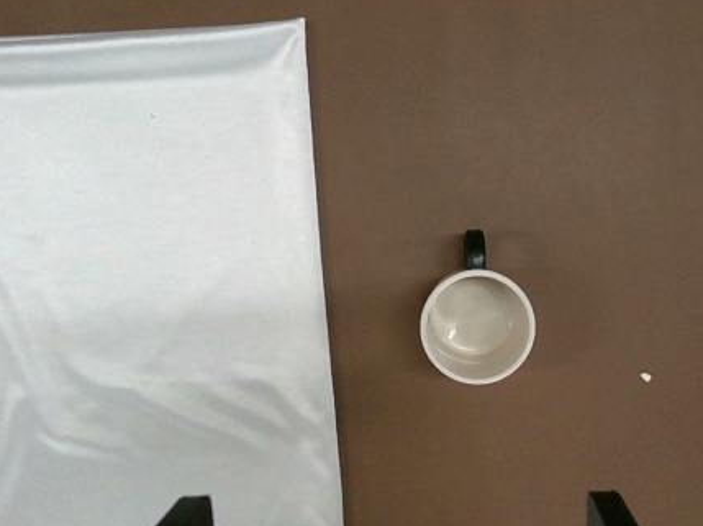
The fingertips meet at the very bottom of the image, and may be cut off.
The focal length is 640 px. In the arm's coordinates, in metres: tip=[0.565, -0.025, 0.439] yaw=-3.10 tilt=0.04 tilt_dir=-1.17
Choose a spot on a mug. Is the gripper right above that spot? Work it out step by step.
Mug: at (479, 328)
Going straight down, the gripper lands at: (435, 306)
Error right in the image ~ 0.040 m
Error up in the image ~ -0.029 m
Image right, in the arm's axes = (cos(yaw), sin(yaw)) = (cos(-3.10), sin(-3.10)) = (-0.999, -0.042)
Image up, in the arm's axes = (-sin(yaw), cos(yaw)) = (0.042, -0.999)
Move = error right * image right + error up * image up = 0.040 * (-0.999, -0.042) + (-0.029) * (0.042, -0.999) = (-0.041, 0.027) m
New position = tip + move = (0.565, -0.025) + (-0.041, 0.027) = (0.524, 0.002) m
Length of the move = sqrt((-0.041)**2 + 0.027**2) = 0.049 m
Lined up (within 0.02 m)? 0.049 >= 0.02, so no
